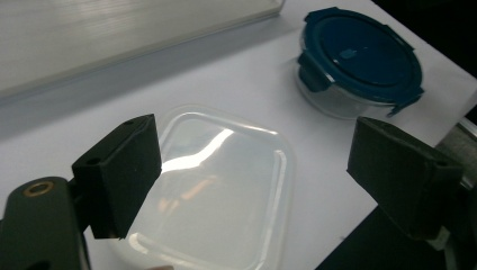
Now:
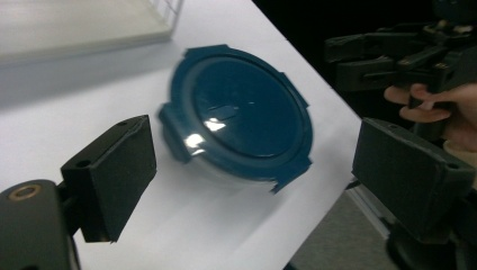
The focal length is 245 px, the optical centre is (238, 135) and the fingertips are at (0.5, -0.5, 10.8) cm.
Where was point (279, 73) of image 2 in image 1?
[383, 26]
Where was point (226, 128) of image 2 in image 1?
[350, 65]
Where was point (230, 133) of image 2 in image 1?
[354, 68]
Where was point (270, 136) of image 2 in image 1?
[385, 71]
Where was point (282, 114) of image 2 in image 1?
[392, 55]
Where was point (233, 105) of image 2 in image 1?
[352, 49]
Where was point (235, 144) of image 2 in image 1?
[359, 76]
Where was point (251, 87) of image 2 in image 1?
[362, 36]
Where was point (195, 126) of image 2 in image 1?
[328, 64]
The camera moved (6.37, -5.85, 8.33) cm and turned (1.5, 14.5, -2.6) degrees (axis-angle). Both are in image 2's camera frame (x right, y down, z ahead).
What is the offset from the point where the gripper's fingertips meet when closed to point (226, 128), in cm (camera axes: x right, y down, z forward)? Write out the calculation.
Same point in image 1: (350, 65)
Lens distortion: small
Without the rotation = (350, 65) rotated by (-1.5, -14.5, 2.6) degrees = (284, 80)
Disparity in x = 284 - 226 = 58 px
Pixels from centre = 284 - 238 = 46 px
Depth = (focal length · move right - pixels from centre · move ahead) / disparity = (245 · 6.37 - 46 · 8.33) / 58 = (1560.65 - 383.18) / 58 = 1177.47 / 58 = 20.3 cm
Right of the camera = (x - centre x) · depth / focal length = (226 - 238) · 20.3 / 245 = -1.0 cm
Down from the camera = (y - centre y) · depth / focal length = (128 - 135) · 20.3 / 245 = -0.6 cm
Offset = (right, down, depth) - fingertips = (-1.0, -0.6, 20.3) - (0.5, -0.5, 10.8) = (-1.5, -0.1, 9.5) cm
Would the fingertips close on that exact spot? no
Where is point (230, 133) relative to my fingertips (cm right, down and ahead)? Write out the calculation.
Same point in image 1: (354, 68)
Lens distortion: small
Without the rotation = (354, 68) rotated by (-1.5, -14.5, 2.6) degrees = (287, 83)
Disparity in x = 287 - 230 = 57 px
Pixels from centre = 287 - 238 = 49 px
Depth = (focal length · move right - pixels from centre · move ahead) / disparity = (245 · 6.37 - 49 · 8.33) / 57 = (1560.65 - 408.17) / 57 = 1152.48 / 57 = 20.2 cm
Right of the camera = (x - centre x) · depth / focal length = (230 - 238) · 20.2 / 245 = -0.7 cm
Down from the camera = (y - centre y) · depth / focal length = (133 - 135) · 20.2 / 245 = -0.2 cm
Offset = (right, down, depth) - fingertips = (-0.7, -0.2, 20.2) - (0.5, -0.5, 10.8) = (-1.2, 0.3, 9.4) cm
Would the fingertips close on that exact spot? no
